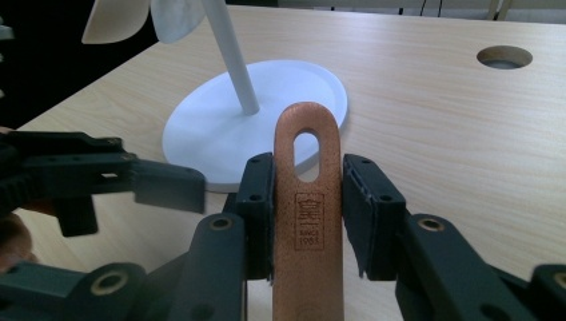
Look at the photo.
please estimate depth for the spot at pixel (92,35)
About 202 mm from the camera.
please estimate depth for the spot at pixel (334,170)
About 91 mm from the camera.
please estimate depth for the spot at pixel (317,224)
About 89 mm from the camera.
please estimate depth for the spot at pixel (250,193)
About 74 mm from the camera.
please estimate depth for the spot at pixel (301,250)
About 88 mm from the camera.
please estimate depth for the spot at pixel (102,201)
About 290 mm from the camera.
